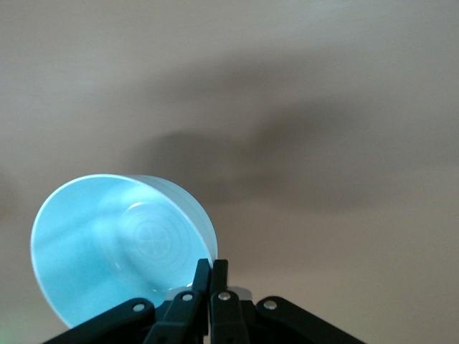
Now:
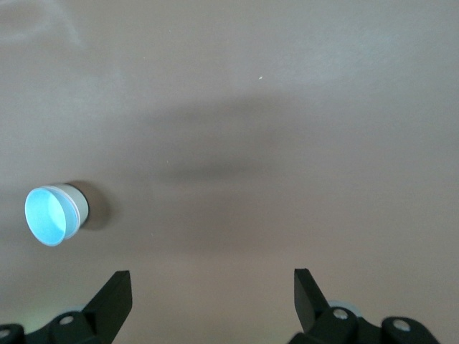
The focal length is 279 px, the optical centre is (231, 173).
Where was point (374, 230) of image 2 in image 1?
[414, 216]
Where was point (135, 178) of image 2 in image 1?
[15, 165]
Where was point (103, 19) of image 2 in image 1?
out of view
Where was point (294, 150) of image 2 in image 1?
[248, 82]
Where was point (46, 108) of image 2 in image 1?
out of view
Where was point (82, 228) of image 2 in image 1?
out of view
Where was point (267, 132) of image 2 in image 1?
[193, 52]
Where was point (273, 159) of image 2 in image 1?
[214, 105]
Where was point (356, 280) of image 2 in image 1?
[384, 296]
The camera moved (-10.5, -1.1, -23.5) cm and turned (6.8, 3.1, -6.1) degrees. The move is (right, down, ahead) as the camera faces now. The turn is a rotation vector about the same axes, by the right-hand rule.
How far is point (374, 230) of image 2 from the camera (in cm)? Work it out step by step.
Match in image 1: (414, 216)
Lens distortion: small
Corrected for the turn = (414, 216) rotated by (-6.8, -3.1, 6.1) degrees = (391, 267)
Parallax in y = 267 − 230 = 37 px
Pixels from centre = 267 − 173 = 94 px
Depth = (focal length × move down − pixels from centre × move ahead) / parallax = (279 × (-1.1) − 94 × (-23.5)) / 37 = (-306.9 − (-2209)) / 37 = 1902.1 / 37 = 51.4 cm
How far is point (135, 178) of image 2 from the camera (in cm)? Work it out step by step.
Match in image 1: (15, 165)
Lens distortion: small
Corrected for the turn = (15, 165) rotated by (-6.8, -3.1, 6.1) degrees = (-9, 174)
Parallax in x = -9 − 135 = -144 px
Pixels from centre = -9 − 231 = -240 px
Depth = (focal length × move right − pixels from centre × move ahead) / parallax = (279 × (-10.5) − (-240) × (-23.5)) / (-144) = (-2929.5 − 5640) / (-144) = -8569.5 / (-144) = 59.5 cm
